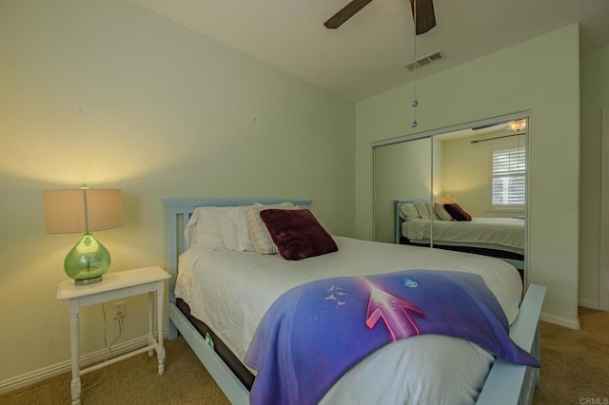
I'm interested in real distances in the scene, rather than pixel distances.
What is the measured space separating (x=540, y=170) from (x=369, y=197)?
1.82m

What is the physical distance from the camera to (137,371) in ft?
5.42

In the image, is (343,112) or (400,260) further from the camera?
(343,112)

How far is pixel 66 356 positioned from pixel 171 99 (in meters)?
1.94

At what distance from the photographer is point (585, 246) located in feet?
8.55

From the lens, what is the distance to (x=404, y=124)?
3254 mm

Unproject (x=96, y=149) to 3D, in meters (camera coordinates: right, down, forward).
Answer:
(-1.44, -0.37, 1.77)

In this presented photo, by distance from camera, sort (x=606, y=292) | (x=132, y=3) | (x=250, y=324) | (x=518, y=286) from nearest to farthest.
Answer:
1. (x=250, y=324)
2. (x=518, y=286)
3. (x=132, y=3)
4. (x=606, y=292)

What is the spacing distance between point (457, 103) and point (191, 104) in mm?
2745

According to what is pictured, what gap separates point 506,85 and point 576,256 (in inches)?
66.1

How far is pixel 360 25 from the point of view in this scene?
7.04 feet

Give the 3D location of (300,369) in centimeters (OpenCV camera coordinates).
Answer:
(-1, 51, 78)

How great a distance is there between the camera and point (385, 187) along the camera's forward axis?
3.57 meters

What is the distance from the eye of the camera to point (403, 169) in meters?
3.37

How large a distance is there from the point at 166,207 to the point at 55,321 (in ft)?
3.16

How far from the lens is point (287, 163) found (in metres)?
2.94

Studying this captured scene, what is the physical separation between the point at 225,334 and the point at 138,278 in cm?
72

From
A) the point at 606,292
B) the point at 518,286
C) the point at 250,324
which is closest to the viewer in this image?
the point at 250,324

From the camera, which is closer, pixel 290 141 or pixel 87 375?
pixel 87 375

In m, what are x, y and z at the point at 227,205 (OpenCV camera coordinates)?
(-0.71, 0.03, 2.37)

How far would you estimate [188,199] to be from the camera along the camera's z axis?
2158 mm

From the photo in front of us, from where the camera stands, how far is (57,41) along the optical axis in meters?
1.64

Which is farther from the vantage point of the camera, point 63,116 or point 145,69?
point 145,69
